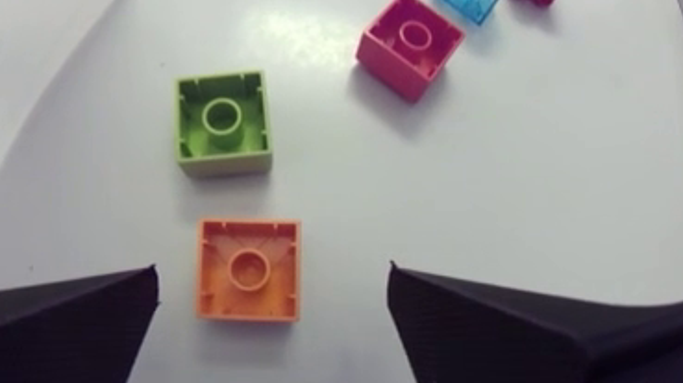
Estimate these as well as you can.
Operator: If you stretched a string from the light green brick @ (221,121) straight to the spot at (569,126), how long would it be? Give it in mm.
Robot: Roughly 161 mm
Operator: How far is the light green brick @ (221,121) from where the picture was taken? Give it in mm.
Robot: Roughly 142 mm
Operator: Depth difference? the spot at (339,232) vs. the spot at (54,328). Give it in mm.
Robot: Roughly 102 mm
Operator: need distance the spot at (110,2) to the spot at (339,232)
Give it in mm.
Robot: Roughly 148 mm
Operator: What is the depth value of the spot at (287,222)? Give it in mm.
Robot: Roughly 130 mm
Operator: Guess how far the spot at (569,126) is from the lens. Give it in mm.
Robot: Roughly 184 mm
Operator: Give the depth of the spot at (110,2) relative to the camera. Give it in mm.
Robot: Roughly 160 mm
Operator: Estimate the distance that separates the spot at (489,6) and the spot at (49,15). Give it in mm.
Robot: Roughly 212 mm
